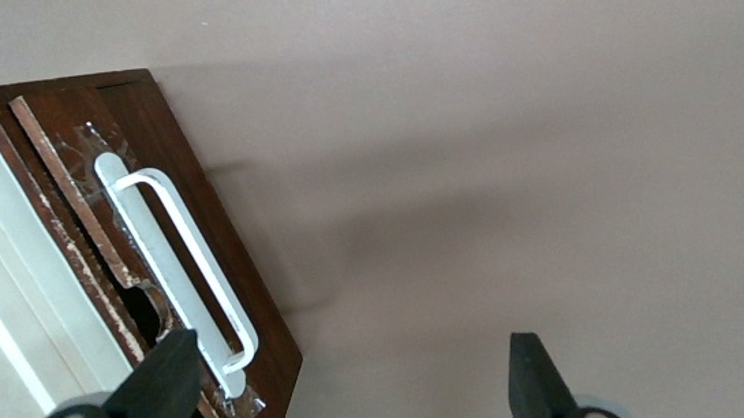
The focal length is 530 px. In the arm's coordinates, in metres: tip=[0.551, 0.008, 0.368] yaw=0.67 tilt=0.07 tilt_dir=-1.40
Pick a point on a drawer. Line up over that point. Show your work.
Drawer: at (195, 179)
Going straight down, the gripper lands at: (387, 108)
Offset right in the image ≈ -0.194 m
Offset up in the image ≈ -0.067 m
Image right, in the arm's axes = (cos(yaw), sin(yaw)) = (cos(0.67), sin(0.67)) = (0.784, 0.621)
Image up, in the arm's axes = (-sin(yaw), cos(yaw)) = (-0.621, 0.784)
Move = offset right · image right + offset up · image up = -0.194 · (0.784, 0.621) + (-0.067) · (-0.621, 0.784) = (-0.110, -0.173) m
Goal = tip + move = (0.551, 0.008) + (-0.110, -0.173) = (0.441, -0.165) m
Length of the move = √((-0.110)² + (-0.173)²) = 0.205 m
Already lined up (within 0.02 m)? 0.205 ≥ 0.02, so no
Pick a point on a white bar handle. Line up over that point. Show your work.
White bar handle: at (182, 267)
Going straight down, the gripper lands at: (387, 108)
Offset right in the image ≈ -0.159 m
Offset up in the image ≈ -0.101 m
Image right, in the arm's axes = (cos(yaw), sin(yaw)) = (cos(0.67), sin(0.67)) = (0.784, 0.621)
Image up, in the arm's axes = (-sin(yaw), cos(yaw)) = (-0.621, 0.784)
Move = offset right · image right + offset up · image up = -0.159 · (0.784, 0.621) + (-0.101) · (-0.621, 0.784) = (-0.062, -0.178) m
Goal = tip + move = (0.551, 0.008) + (-0.062, -0.178) = (0.489, -0.170) m
Length of the move = √((-0.062)² + (-0.178)²) = 0.188 m
Already lined up (within 0.02 m)? 0.188 ≥ 0.02, so no
